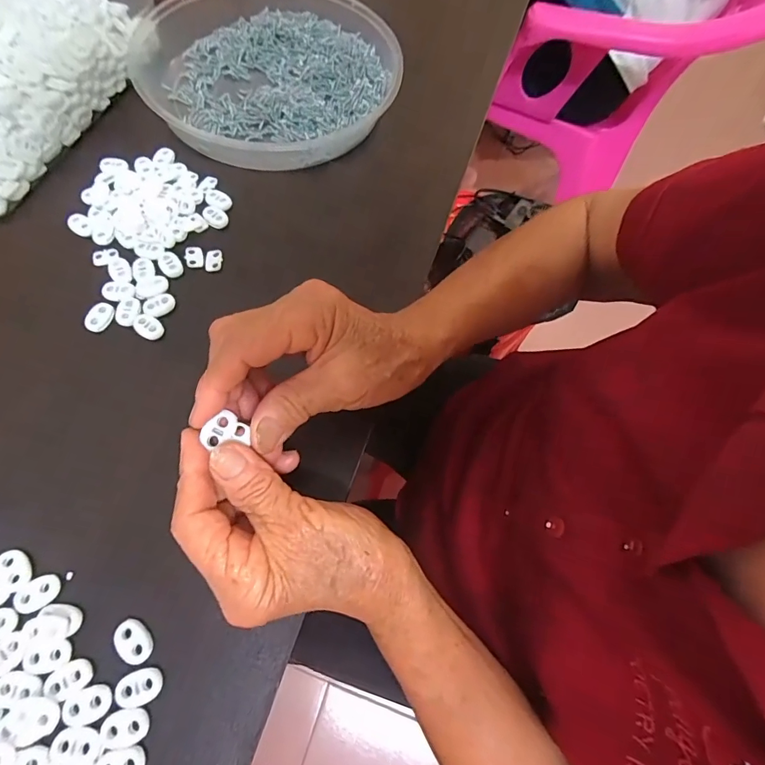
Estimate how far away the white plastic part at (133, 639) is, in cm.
22.7
